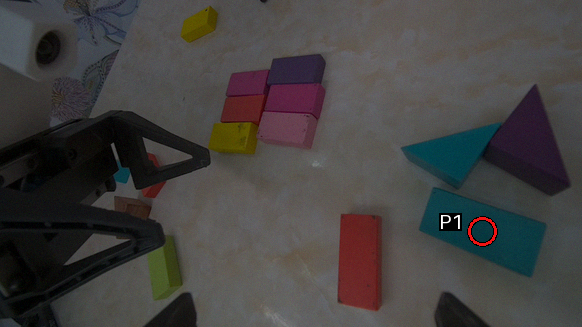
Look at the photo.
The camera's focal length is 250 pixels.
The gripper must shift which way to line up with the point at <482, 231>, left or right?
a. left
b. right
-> b
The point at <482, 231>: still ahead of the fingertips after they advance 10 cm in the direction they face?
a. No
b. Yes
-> a
